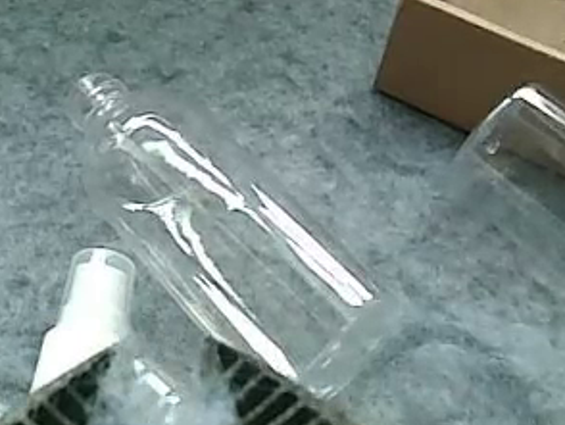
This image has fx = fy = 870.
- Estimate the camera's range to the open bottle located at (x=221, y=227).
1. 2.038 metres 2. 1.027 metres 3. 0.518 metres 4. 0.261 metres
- 4. 0.261 metres
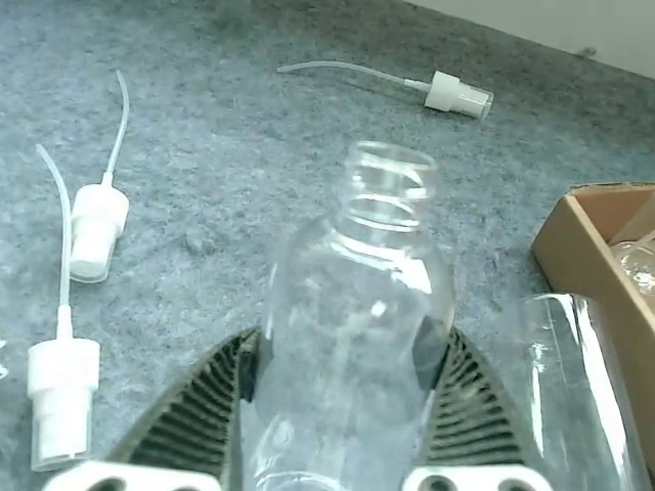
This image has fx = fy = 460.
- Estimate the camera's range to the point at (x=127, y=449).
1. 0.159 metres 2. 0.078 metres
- 2. 0.078 metres
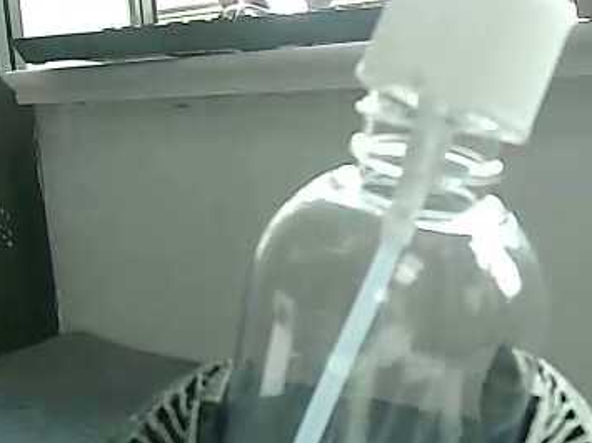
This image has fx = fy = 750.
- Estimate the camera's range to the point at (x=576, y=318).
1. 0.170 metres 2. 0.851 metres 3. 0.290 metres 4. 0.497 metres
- 4. 0.497 metres
